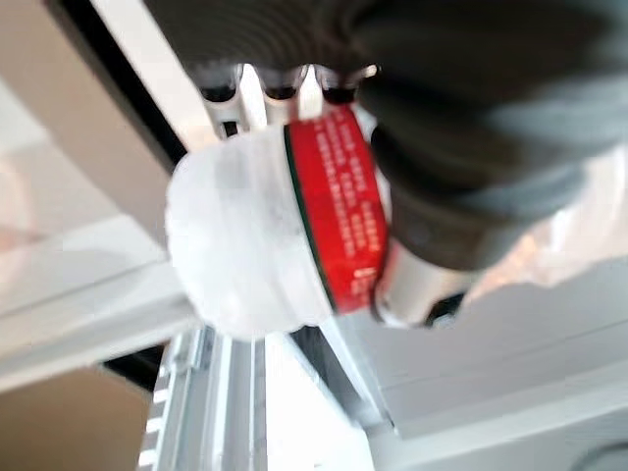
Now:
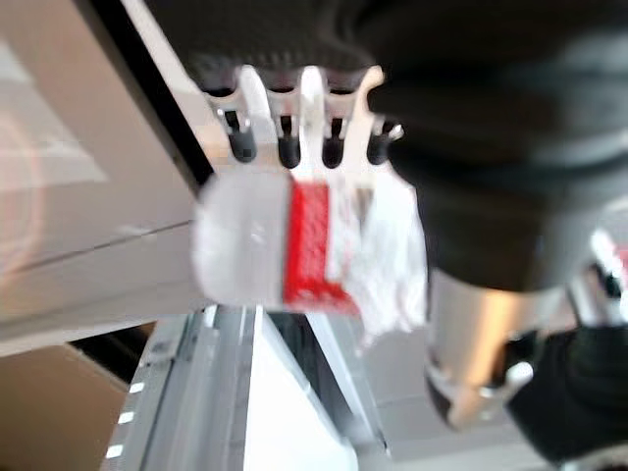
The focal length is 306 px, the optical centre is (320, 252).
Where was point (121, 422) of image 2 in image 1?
[149, 431]
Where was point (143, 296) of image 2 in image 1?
[161, 315]
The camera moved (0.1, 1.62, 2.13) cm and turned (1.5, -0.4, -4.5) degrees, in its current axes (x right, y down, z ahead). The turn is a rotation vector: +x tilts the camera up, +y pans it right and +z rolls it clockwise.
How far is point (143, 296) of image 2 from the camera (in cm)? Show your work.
Match in image 1: (161, 315)
Lens distortion: small
Corrected for the turn = (161, 315) rotated by (-1.5, 0.4, 4.5) degrees = (158, 311)
Shift in x = 158 − 143 = 15 px
Pixels from centre = 158 − 320 = -162 px
Depth = (focal length × move right − pixels from centre × move ahead) / shift = (306 × 0.1 − (-162) × 2.13) / 15 = (30.6 − (-345.06)) / 15 = 375.66 / 15 = 25.0 cm
